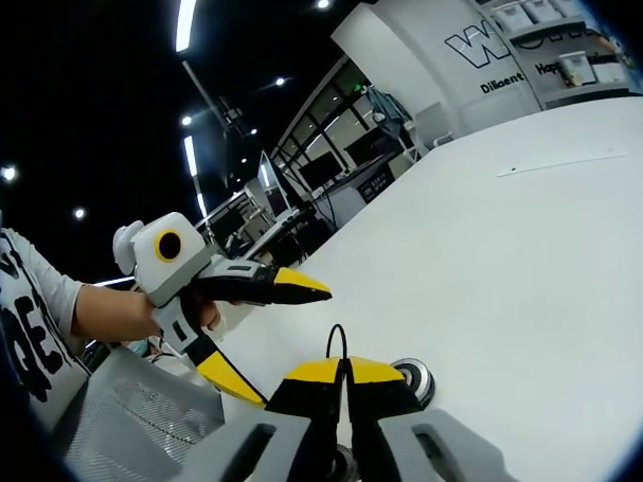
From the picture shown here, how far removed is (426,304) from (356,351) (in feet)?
0.279

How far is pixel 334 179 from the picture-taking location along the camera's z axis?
8.690 ft

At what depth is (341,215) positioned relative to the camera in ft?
7.473

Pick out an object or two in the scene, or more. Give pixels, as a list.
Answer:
- held ring [336, 326]

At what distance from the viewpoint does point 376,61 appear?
1.772 metres

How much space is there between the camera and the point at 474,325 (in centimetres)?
13.8

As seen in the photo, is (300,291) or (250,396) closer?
(250,396)

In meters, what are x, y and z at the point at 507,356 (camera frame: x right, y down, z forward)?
(0.123, 0.076, 0.095)

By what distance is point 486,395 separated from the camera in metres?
0.084

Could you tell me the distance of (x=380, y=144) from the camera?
7.493 ft

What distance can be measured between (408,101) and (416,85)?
8.32 inches

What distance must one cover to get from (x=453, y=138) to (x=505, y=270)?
215.6 centimetres

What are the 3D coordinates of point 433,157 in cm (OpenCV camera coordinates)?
(43.4, -33.5, 75.8)

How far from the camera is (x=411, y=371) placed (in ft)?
0.412

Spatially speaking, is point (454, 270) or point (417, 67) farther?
point (417, 67)

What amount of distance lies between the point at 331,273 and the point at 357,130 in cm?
348.8

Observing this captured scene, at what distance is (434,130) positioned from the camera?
183.7 centimetres
